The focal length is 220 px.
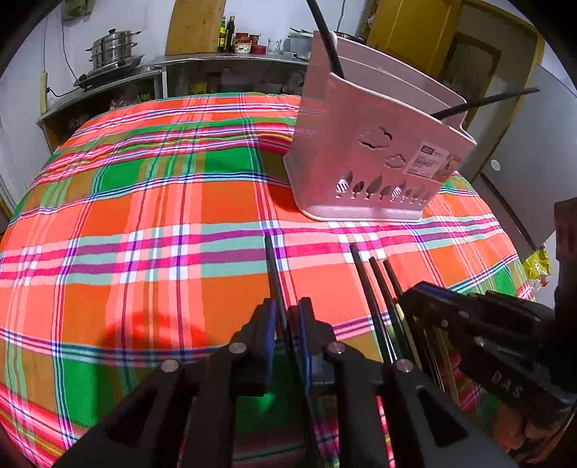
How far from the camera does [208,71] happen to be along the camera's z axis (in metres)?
0.960

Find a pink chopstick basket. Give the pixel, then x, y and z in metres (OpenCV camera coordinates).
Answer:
(360,154), at (0.051, -0.062, 0.134)

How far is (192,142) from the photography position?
0.207 meters

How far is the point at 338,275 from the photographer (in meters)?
0.148

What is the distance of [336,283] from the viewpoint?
144 mm

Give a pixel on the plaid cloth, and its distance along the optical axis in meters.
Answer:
(144,215), 0.143 meters

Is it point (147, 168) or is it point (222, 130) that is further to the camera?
point (222, 130)

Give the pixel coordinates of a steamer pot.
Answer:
(113, 47)

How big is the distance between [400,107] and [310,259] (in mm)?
117

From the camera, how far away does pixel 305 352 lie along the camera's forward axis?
0.077m

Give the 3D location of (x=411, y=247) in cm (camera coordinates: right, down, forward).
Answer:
(11.5, 0.0, 17.9)

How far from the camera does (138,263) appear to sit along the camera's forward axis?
4.80 inches

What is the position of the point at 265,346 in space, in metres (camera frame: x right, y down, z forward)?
(-0.008, 0.039, 0.081)

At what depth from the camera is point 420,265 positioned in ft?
0.553

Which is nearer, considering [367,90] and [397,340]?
[367,90]

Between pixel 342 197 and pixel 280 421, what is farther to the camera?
pixel 342 197

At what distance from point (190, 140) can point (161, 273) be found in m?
0.163

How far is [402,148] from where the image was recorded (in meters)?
0.129

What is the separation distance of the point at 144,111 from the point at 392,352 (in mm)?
475

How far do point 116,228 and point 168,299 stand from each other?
0.251ft
